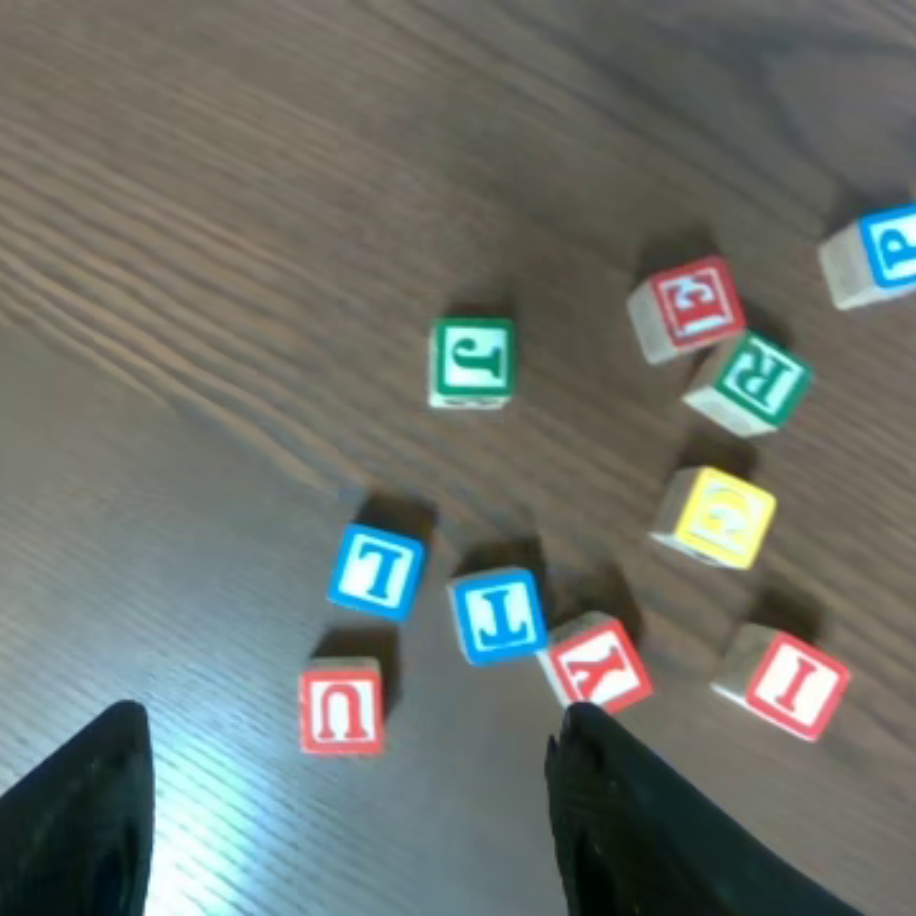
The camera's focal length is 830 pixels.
- From the camera's view, would pushing the blue block @ column 380, row 558 on its left side make it slide toward the cube @ column 884, row 258?
- yes
- For a vector drawn from the blue block @ column 380, row 558 to the cube @ column 884, row 258 in image coordinates, does its horizontal component point left or right?
- right
- Rejecting the object shown higher in the frame, which of the blue block @ column 380, row 558 or the cube @ column 884, row 258 would be chosen?
- the blue block
- Using top-left origin pixel coordinates, which of the blue block @ column 380, row 558 or the cube @ column 884, row 258 has the minimum vertical coordinate?
- the cube
